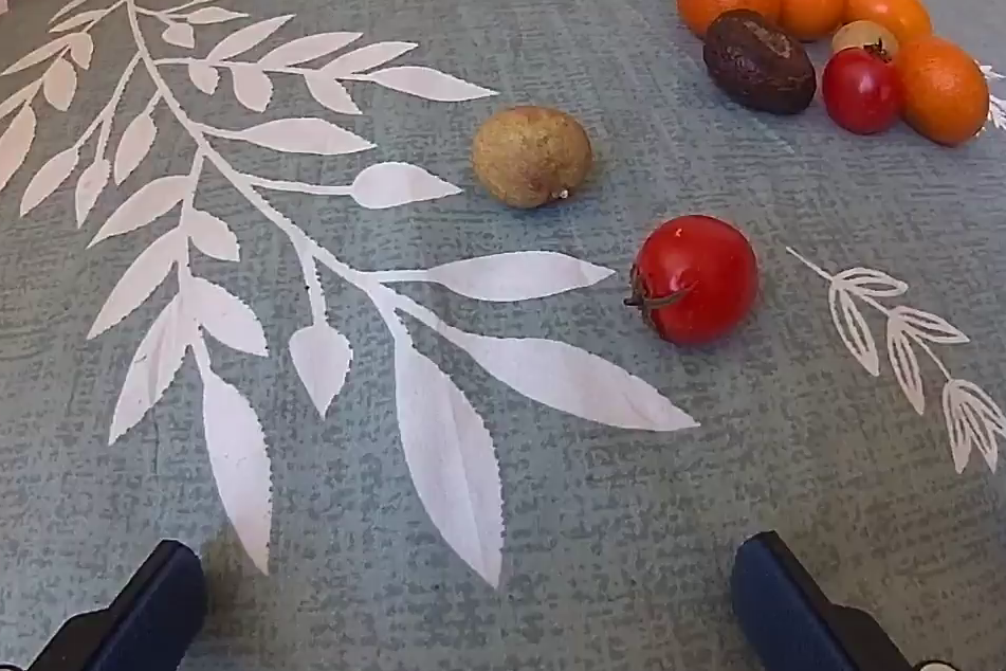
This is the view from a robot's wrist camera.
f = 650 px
Is the dark wrinkled fruit near (757, 65) positioned on the right or on the left of the partly hidden small brown fruit near (528, 150), as seen in the image? Right.
In terms of width, is the partly hidden small brown fruit near (528, 150) smaller than 0.04 m? Answer yes or no. Yes.
